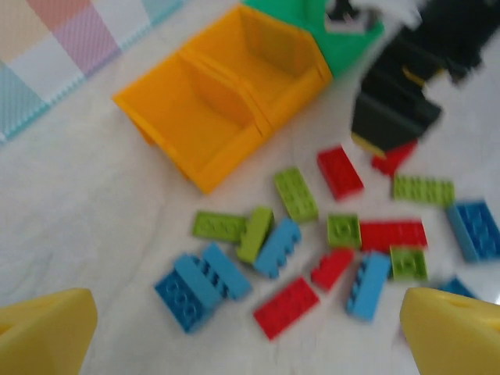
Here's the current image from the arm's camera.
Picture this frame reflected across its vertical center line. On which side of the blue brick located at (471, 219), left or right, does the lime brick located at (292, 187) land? right
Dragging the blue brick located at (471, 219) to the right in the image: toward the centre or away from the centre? away from the centre
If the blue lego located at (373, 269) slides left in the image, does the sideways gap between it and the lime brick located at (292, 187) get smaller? yes
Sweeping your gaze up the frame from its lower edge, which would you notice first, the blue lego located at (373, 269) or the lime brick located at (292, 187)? the blue lego
